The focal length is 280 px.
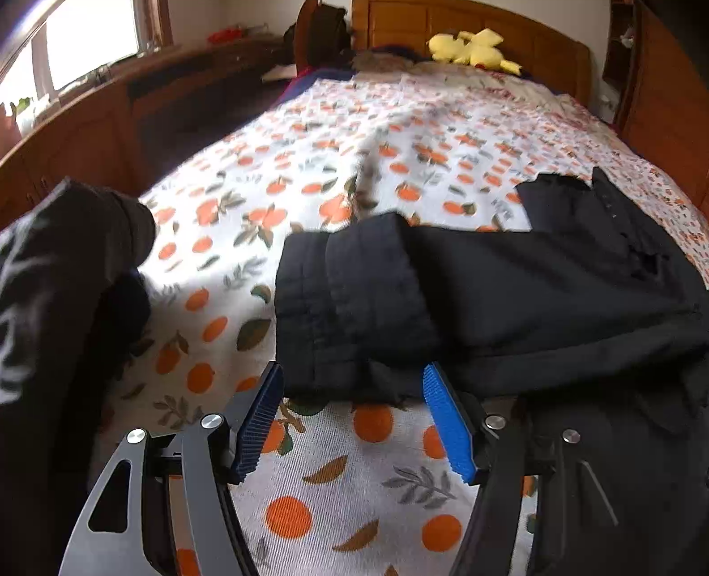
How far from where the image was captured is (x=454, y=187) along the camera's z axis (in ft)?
0.87

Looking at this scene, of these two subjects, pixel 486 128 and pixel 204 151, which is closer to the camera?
pixel 204 151

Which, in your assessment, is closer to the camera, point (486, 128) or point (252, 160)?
point (252, 160)

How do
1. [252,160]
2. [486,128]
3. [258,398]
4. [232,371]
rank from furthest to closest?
[486,128] > [252,160] > [232,371] > [258,398]

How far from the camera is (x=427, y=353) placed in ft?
0.39

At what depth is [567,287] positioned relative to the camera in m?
0.12

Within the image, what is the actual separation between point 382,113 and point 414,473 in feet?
1.86

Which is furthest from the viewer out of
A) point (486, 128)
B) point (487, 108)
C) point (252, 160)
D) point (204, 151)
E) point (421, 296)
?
point (487, 108)

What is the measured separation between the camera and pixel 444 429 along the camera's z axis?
0.270 feet

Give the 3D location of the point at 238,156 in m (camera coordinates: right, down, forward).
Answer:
(-0.163, -0.188, 0.334)

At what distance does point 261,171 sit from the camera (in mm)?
294

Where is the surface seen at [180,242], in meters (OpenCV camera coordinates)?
(-0.167, -0.045, 0.224)

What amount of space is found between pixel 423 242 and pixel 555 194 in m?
0.23

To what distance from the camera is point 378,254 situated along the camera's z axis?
12.5 cm

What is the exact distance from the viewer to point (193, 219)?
24.5 centimetres

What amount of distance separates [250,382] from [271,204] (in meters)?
0.17

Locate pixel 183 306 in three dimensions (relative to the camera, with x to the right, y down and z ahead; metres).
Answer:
(-0.126, 0.013, 0.175)

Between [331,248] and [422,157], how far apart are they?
0.23 meters

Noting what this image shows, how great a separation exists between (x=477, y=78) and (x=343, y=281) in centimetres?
134.2

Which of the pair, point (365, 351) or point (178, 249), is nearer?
point (365, 351)

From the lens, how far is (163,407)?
0.408ft

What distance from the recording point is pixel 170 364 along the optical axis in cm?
14.5

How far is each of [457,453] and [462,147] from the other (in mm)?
397
